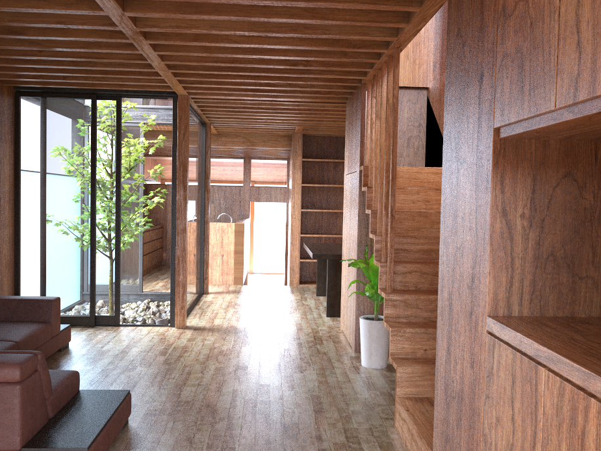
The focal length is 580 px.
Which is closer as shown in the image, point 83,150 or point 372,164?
point 372,164

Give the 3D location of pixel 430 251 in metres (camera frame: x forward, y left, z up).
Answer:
(4.12, -0.93, -0.19)

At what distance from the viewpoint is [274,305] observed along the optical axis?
23.3 ft

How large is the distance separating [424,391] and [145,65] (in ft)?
10.4

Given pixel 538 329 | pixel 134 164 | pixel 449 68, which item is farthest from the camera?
pixel 134 164

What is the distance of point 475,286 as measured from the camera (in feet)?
6.86

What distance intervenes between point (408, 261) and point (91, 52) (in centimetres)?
274

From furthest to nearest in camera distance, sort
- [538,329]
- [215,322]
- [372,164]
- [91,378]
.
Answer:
[215,322], [372,164], [91,378], [538,329]

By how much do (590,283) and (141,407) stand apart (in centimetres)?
269

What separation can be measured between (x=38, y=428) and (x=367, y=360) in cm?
250

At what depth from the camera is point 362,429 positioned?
3.27 metres

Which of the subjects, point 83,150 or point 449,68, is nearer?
point 449,68

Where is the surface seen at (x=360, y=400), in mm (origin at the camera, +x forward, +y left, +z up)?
(3755, -395, -1142)

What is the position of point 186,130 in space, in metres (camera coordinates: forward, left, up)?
(5.63, 1.11, 0.92)

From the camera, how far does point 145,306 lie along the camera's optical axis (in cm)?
727

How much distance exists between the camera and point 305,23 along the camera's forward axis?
128 inches

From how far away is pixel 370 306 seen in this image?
16.2ft

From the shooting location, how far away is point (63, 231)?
222 inches

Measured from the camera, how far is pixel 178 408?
355cm

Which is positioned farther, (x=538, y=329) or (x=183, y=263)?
(x=183, y=263)

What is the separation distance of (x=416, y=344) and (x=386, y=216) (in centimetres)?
92

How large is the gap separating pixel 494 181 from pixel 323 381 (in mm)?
2575

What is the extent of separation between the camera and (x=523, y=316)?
1987mm
